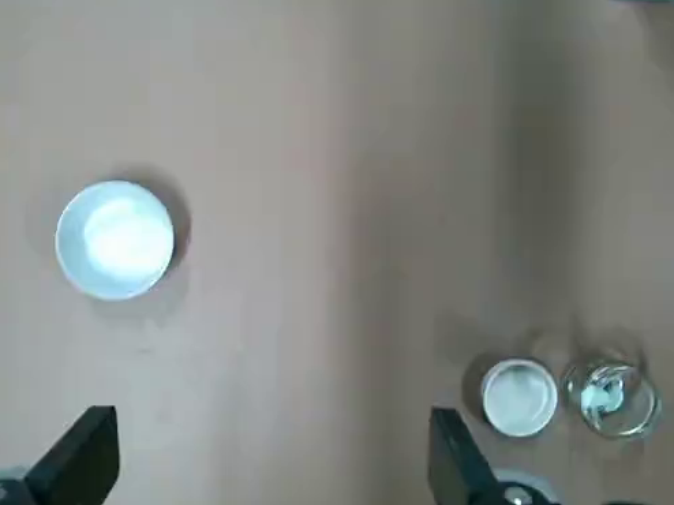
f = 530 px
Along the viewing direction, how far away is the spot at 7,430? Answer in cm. 57cm
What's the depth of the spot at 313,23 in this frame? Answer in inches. 23in
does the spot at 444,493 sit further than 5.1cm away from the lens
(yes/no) yes
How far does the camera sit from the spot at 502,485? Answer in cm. 10cm
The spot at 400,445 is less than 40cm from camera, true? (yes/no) no
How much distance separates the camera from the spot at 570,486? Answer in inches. 25in
